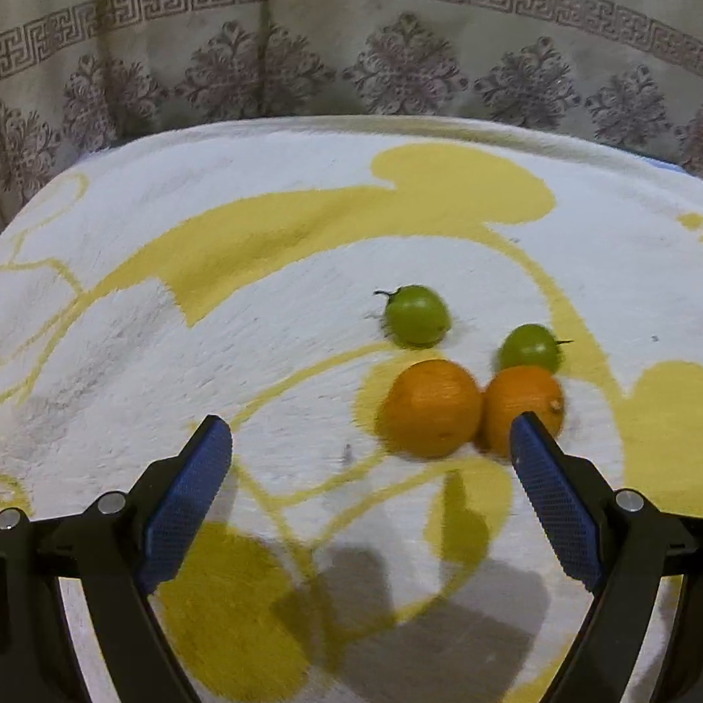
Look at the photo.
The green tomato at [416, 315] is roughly one inch across.
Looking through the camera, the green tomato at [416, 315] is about eight inches away.
